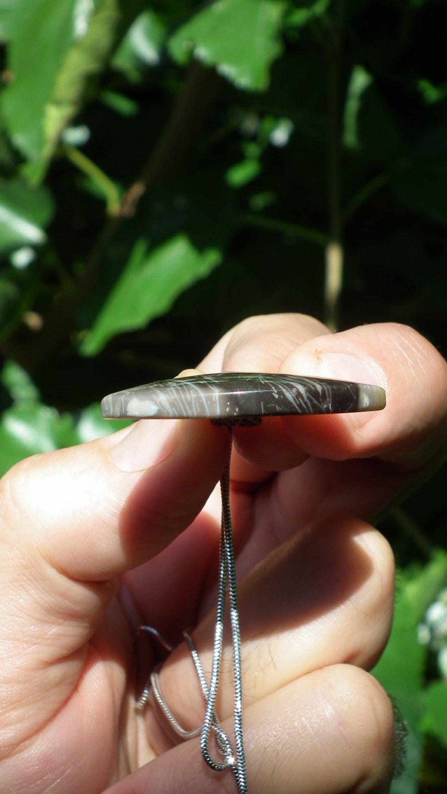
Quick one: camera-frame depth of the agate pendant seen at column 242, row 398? 0.168 metres.
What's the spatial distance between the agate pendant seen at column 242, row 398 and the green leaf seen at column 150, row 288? 0.142 metres.
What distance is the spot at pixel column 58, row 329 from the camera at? 0.356 metres.
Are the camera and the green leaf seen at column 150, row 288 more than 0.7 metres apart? No.
